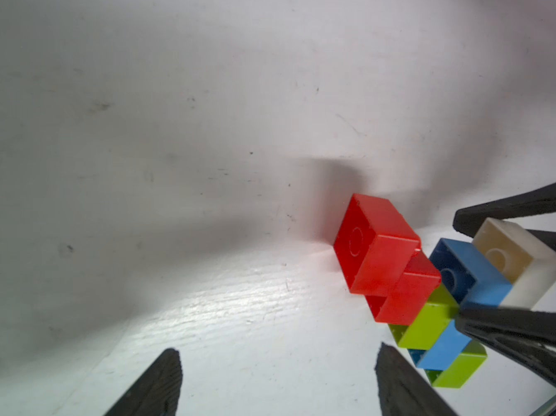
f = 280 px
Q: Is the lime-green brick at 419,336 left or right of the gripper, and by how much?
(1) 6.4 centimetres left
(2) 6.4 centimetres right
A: (2)
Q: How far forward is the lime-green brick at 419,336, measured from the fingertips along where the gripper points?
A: 2.8 centimetres
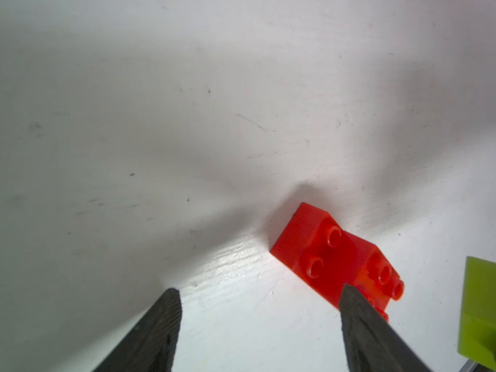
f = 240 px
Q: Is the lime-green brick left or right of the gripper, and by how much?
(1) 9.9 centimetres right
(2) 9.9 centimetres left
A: (1)
